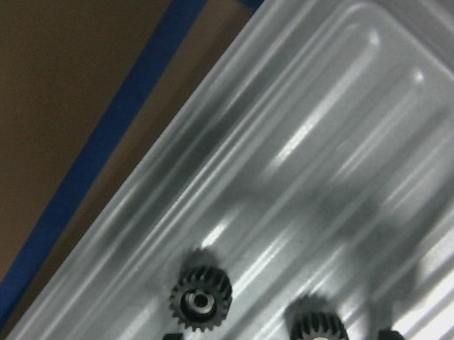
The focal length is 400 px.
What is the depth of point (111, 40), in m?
0.135
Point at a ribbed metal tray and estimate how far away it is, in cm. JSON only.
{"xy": [340, 161], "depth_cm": 13.8}
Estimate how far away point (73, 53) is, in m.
0.137
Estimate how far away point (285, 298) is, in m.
0.150
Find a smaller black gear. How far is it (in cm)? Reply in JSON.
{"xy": [200, 298], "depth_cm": 14.6}
